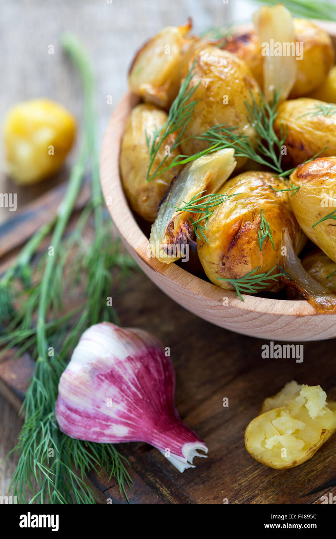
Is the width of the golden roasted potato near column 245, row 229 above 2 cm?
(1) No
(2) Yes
2
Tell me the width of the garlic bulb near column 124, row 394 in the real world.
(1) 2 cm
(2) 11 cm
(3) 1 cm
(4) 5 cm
4
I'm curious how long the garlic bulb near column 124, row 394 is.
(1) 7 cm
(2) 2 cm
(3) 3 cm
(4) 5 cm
1
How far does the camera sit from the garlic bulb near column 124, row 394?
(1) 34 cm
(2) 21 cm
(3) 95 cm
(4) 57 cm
1
